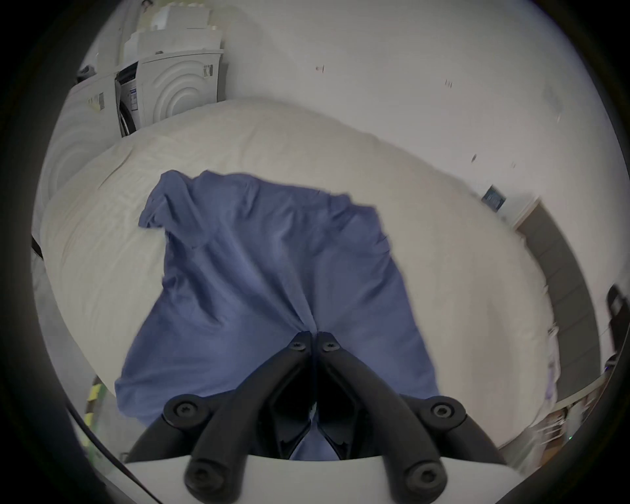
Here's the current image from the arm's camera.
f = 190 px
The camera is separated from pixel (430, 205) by 444 mm.
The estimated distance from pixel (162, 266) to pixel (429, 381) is 379 mm.
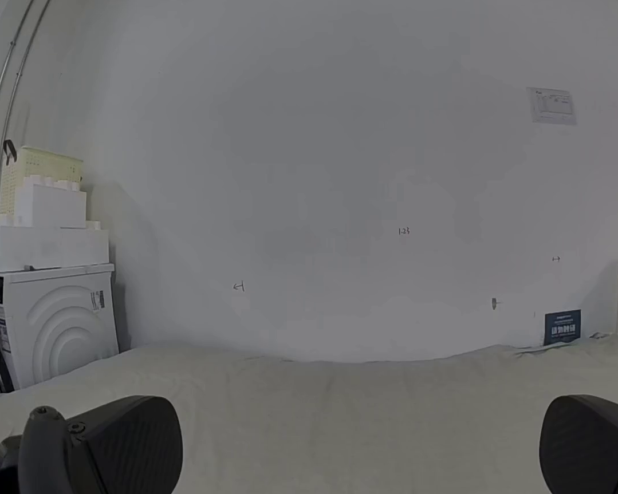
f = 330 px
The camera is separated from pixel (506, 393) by 670 mm.
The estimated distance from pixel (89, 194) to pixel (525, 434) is 1983 mm.
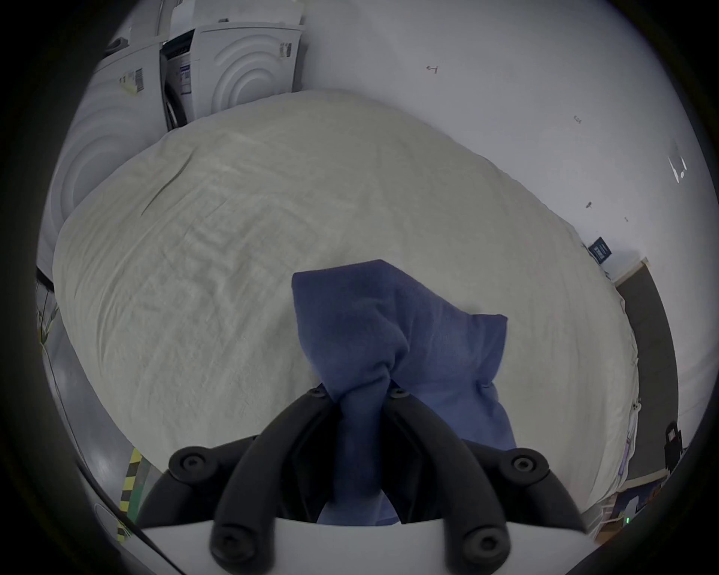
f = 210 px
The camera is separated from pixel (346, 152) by 355 mm.
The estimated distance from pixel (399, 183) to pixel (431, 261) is 165 mm.
